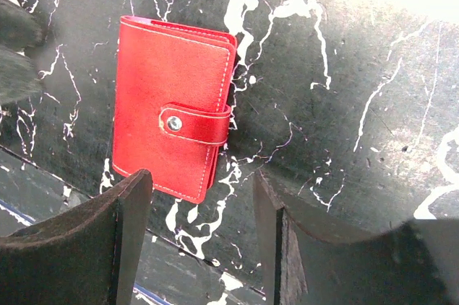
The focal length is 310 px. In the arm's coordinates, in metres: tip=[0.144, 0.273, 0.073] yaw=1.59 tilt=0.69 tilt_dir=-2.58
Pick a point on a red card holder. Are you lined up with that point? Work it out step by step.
Red card holder: at (176, 57)
Where the gripper would land if lowered straight down: (240, 141)
Error right in the picture ≈ -0.031 m
Error up in the picture ≈ 0.054 m
Picture right, in the arm's axes = (cos(yaw), sin(yaw)) = (cos(1.59), sin(1.59)) = (-0.019, 1.000)
Picture up, in the arm's axes = (-sin(yaw), cos(yaw)) = (-1.000, -0.019)
Move = error right × picture right + error up × picture up = -0.031 × (-0.019, 1.000) + 0.054 × (-1.000, -0.019) = (-0.053, -0.032) m
Goal = tip + move = (0.144, 0.273) + (-0.053, -0.032) = (0.091, 0.241) m
Length of the move = √((-0.053)² + (-0.032)²) = 0.062 m
Lined up (within 0.02 m)? 0.062 ≥ 0.02, so no
